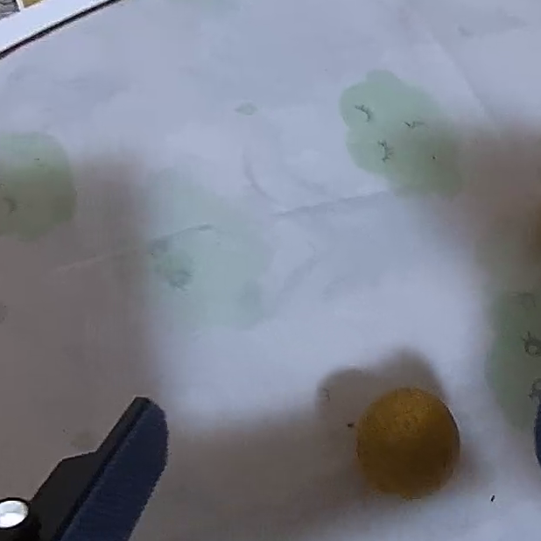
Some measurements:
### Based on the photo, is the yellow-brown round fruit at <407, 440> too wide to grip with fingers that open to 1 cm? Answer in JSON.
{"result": true}

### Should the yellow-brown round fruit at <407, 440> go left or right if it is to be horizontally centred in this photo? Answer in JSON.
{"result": "left"}

